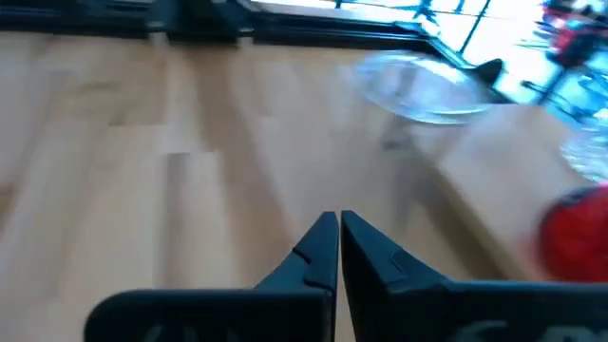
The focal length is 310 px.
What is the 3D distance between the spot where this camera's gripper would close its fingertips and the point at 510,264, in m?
0.142

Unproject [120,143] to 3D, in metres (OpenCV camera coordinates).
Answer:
(-0.159, -0.023, 0.256)

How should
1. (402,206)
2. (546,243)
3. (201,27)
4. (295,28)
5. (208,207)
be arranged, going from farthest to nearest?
1. (295,28)
2. (201,27)
3. (402,206)
4. (208,207)
5. (546,243)

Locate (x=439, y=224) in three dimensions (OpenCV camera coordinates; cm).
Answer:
(10.7, 4.4, 25.6)

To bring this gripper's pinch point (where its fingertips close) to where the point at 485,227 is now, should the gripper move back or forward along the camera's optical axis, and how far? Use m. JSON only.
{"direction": "forward", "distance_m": 0.093}

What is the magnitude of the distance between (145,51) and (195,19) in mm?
78

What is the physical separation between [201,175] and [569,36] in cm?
432.9

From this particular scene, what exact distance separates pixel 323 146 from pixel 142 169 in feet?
0.519

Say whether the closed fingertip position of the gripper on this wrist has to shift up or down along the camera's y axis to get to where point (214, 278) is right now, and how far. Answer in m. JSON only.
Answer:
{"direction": "down", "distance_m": 0.048}

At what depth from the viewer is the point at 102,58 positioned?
1.127ft

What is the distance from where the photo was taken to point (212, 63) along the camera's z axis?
1.246 ft

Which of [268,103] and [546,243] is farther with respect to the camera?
[268,103]

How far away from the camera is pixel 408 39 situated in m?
0.511

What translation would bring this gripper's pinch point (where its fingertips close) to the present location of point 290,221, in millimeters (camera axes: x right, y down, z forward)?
(-26, 19, 122)

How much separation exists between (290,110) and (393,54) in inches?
10.09

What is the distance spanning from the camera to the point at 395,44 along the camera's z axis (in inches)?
19.97

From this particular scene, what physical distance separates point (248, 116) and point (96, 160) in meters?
0.137

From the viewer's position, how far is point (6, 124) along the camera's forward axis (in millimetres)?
248

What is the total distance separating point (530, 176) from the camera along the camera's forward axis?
248mm

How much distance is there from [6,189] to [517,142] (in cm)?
40.6

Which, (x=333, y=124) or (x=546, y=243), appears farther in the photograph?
(x=333, y=124)

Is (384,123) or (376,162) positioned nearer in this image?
(376,162)

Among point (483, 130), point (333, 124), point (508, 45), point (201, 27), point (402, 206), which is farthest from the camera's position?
point (508, 45)

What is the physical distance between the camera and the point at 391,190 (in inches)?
10.81

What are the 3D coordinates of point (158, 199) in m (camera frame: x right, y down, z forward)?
(-0.111, 0.020, 0.224)

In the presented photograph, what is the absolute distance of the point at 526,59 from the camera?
127.41 inches

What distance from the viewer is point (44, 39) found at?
1.144ft
